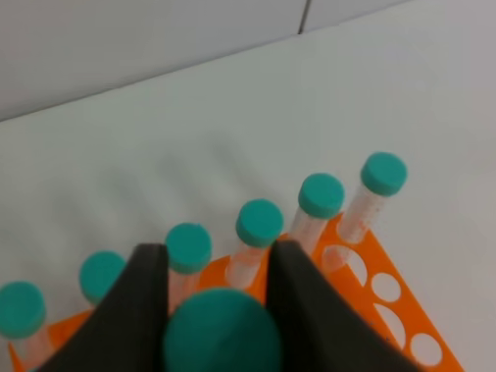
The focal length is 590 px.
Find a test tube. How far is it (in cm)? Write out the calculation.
Pixel: (223, 341)
Edges: (167, 329), (276, 329)
Span in the image = 276 - 167 = 109 px
Real span ≈ 1.8 cm
Depth = focal length × real span / span in the image = 590 × 1.8 / 109 = 9.7 cm
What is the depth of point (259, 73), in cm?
42.7
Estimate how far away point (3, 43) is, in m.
0.351
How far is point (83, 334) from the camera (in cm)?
8.7
